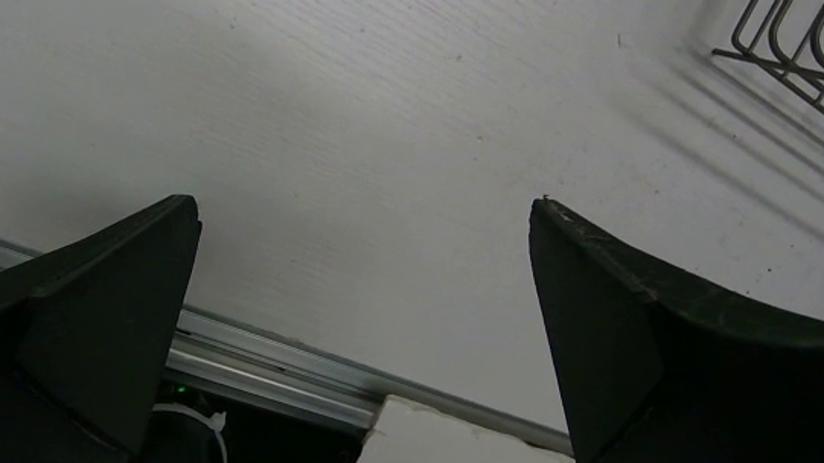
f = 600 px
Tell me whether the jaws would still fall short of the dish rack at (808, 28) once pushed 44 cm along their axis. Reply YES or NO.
NO
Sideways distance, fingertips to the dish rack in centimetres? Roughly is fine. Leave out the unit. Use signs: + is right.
25
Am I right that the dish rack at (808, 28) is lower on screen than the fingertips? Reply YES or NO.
NO
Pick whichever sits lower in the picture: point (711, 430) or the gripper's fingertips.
point (711, 430)
